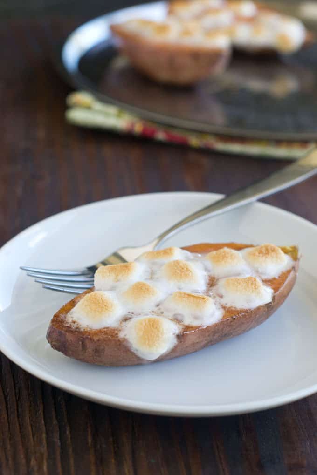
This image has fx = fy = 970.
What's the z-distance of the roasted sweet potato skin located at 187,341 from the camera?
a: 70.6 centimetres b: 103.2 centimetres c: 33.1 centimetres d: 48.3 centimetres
d
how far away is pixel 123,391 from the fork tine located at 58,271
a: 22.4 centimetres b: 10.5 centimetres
b
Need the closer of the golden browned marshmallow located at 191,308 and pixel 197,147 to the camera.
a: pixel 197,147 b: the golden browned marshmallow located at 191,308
b
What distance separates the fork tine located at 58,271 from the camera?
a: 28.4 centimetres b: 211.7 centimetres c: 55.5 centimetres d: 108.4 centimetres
c
